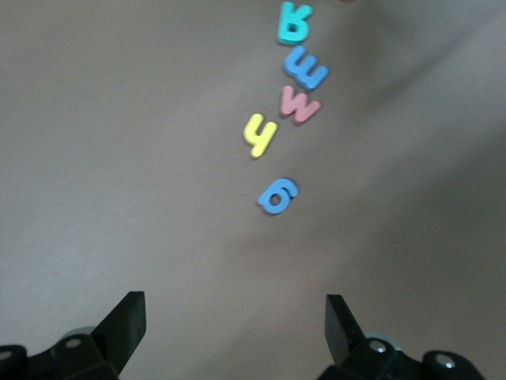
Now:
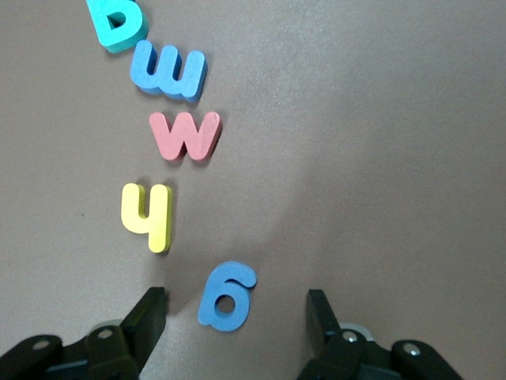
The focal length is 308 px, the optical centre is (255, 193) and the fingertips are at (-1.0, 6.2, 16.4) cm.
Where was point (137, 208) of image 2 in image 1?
[255, 128]
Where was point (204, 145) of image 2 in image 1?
[305, 115]
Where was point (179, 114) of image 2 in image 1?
[300, 93]
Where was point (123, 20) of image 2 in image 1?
[296, 30]
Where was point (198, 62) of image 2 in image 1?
[323, 73]
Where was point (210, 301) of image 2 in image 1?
[268, 194]
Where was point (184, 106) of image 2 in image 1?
[303, 90]
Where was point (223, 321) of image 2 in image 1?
[270, 206]
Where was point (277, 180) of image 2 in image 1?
[331, 151]
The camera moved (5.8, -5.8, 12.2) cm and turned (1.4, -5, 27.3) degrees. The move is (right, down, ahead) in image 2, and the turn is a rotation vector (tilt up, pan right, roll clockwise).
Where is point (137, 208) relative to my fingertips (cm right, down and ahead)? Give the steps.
In image 1: (255, 128)
Lens distortion: small
Without the rotation = (255, 128) rotated by (-1.4, 5, -27.3) degrees = (253, 137)
Shift in x = 253 − 137 = 116 px
Pixels from centre = 253 − 255 = -2 px
Depth = (focal length × move right − pixels from centre × move ahead) / shift = (308 × 5.8 − (-2) × 12.2) / 116 = (1786.4 − (-24.4)) / 116 = 1810.8 / 116 = 15.6 cm
Right of the camera = (x − centre x) × depth / focal length = (137 − 255) × 15.6 / 308 = -6.0 cm
Down from the camera = (y − centre y) × depth / focal length = (208 − 193) × 15.6 / 308 = 0.8 cm
From the fingertips = (right, down, depth) − fingertips = (-6.0, 0.8, 15.6) − (-1.0, 6.2, 16.4) = (-5.0, -5.4, -0.8) cm
Is that point where the fingertips would close? no
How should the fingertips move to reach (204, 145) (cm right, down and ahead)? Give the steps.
In image 1: (305, 115)
Lens distortion: small
Without the rotation = (305, 115) rotated by (-1.4, 5, -27.3) degrees = (291, 101)
Shift in x = 291 − 204 = 87 px
Pixels from centre = 291 − 255 = 36 px
Depth = (focal length × move right − pixels from centre × move ahead) / shift = (308 × 5.8 − 36 × 12.2) / 87 = (1786.4 − 439.2) / 87 = 1347.2 / 87 = 15.5 cm
Right of the camera = (x − centre x) × depth / focal length = (204 − 255) × 15.5 / 308 = -2.6 cm
Down from the camera = (y − centre y) × depth / focal length = (145 − 193) × 15.5 / 308 = -2.4 cm
From the fingertips = (right, down, depth) − fingertips = (-2.6, -2.4, 15.5) − (-1.0, 6.2, 16.4) = (-1.6, -8.6, -0.9) cm
Is that point where the fingertips would close? no
